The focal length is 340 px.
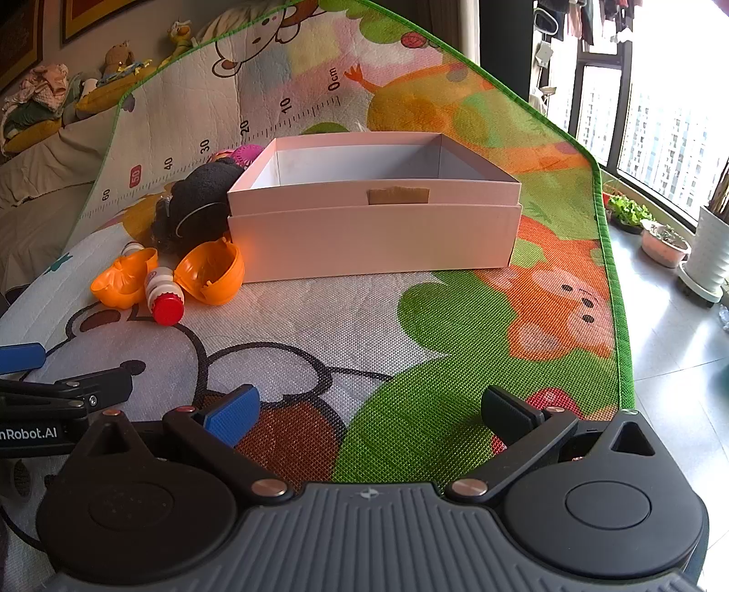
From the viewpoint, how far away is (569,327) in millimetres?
191

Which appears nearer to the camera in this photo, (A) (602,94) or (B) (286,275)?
(B) (286,275)

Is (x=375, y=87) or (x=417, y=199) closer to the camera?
(x=417, y=199)

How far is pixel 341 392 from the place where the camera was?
0.520 feet

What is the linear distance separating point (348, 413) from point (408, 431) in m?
0.029

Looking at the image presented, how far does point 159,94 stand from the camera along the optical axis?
55.2 centimetres

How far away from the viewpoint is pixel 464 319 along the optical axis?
0.651 ft

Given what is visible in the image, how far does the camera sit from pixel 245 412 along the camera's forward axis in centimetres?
11.5

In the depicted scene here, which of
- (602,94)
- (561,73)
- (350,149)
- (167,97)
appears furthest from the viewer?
(561,73)

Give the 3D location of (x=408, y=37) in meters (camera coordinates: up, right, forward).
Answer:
(0.451, 0.064, 0.432)

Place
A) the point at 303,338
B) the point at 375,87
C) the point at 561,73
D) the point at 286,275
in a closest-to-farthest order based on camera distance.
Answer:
the point at 303,338 < the point at 286,275 < the point at 375,87 < the point at 561,73

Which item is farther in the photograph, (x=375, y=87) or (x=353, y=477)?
(x=375, y=87)

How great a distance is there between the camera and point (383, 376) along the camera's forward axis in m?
0.166

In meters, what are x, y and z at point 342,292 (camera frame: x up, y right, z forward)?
(0.009, -0.018, 0.220)

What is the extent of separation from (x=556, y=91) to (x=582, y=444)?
12.532 ft

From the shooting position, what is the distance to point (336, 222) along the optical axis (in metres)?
0.206

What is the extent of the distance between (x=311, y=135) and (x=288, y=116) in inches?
9.88

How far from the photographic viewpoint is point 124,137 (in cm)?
58.6

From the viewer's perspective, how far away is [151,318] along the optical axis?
0.200 metres

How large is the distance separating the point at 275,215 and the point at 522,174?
34.2 cm

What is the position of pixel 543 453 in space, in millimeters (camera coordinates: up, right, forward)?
(-33, 39, 64)

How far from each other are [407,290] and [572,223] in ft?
0.738

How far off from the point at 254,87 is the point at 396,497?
0.706m
